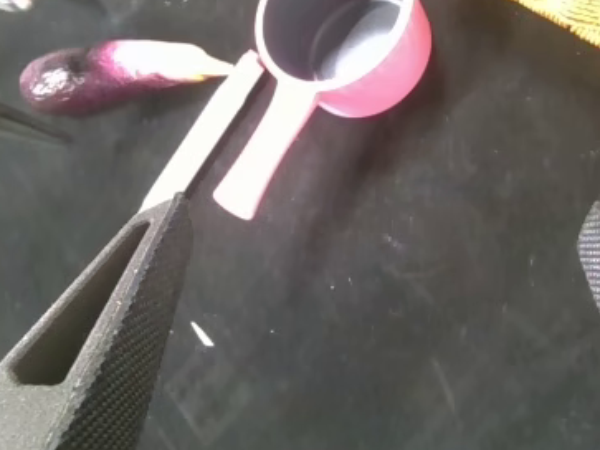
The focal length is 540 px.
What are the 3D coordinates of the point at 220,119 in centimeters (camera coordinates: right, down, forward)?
(-5.1, -6.9, 36.3)

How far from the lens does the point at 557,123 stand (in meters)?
0.264

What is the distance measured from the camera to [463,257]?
275 millimetres

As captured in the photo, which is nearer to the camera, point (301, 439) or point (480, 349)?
point (480, 349)

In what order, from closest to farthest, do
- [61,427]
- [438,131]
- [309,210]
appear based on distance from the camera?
[61,427] < [438,131] < [309,210]

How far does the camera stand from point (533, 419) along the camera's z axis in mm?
244

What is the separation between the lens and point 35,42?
1.557ft

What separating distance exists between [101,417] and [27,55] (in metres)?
0.474

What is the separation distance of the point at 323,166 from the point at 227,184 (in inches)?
2.71

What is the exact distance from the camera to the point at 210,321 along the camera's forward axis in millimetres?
343

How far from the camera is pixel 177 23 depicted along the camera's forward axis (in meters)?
0.403

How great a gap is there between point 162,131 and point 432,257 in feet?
0.705

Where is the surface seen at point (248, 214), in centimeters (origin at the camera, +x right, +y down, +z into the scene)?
(-2.5, -0.5, 27.4)

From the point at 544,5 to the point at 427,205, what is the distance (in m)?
0.118

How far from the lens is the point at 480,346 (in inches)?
10.32

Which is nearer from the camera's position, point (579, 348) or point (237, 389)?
point (579, 348)

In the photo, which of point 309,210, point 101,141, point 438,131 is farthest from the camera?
point 101,141

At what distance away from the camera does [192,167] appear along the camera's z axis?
1.203 ft

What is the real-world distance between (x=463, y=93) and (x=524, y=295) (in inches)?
4.51

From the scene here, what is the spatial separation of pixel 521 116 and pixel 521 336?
0.113 metres

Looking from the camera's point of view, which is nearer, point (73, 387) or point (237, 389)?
point (73, 387)

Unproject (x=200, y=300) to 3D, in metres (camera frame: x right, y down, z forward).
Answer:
(-0.063, 0.049, 0.349)

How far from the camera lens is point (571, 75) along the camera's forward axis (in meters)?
0.265
